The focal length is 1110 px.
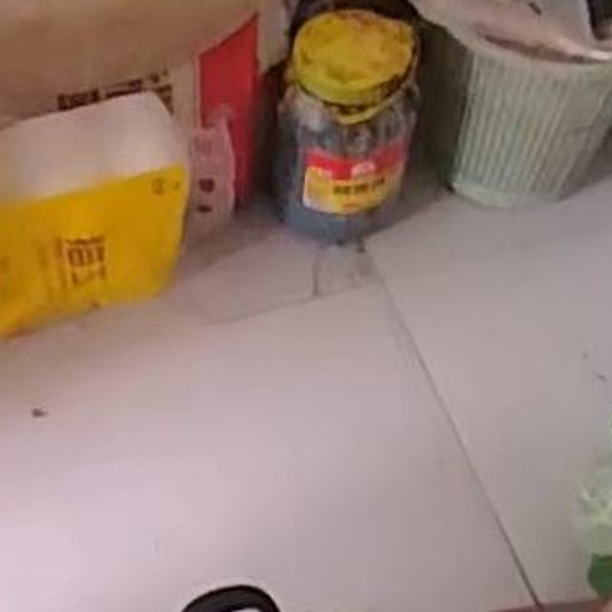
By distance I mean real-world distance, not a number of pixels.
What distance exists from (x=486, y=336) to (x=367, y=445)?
0.231 meters

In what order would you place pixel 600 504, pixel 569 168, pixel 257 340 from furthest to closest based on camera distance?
1. pixel 569 168
2. pixel 257 340
3. pixel 600 504

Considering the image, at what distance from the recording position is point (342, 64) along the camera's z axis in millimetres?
1253

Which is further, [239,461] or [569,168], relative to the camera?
[569,168]

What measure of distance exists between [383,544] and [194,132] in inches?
19.10

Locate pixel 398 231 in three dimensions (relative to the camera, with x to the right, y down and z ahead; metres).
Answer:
(0.122, -0.099, 1.488)

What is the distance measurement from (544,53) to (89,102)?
1.663 ft

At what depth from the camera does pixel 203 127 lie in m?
1.211

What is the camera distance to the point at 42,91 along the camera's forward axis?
1.177m

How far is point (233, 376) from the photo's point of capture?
4.288 feet

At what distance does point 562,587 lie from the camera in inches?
44.69

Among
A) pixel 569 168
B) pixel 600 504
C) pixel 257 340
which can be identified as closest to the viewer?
pixel 600 504

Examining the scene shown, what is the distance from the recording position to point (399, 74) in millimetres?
1234

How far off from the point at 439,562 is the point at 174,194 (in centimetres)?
47.8

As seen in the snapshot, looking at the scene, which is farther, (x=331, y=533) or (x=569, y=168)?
(x=569, y=168)

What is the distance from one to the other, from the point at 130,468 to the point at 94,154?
0.350 meters

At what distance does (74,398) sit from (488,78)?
0.607 meters

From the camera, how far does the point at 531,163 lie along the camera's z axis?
4.740 ft

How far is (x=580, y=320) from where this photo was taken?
1383mm

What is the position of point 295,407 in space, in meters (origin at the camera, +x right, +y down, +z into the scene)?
(-0.013, 0.115, 1.271)

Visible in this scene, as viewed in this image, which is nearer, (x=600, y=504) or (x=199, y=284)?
(x=600, y=504)

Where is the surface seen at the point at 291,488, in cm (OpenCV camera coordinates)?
(-1.6, 19.7, 120.9)

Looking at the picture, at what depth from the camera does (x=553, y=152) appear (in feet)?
4.666
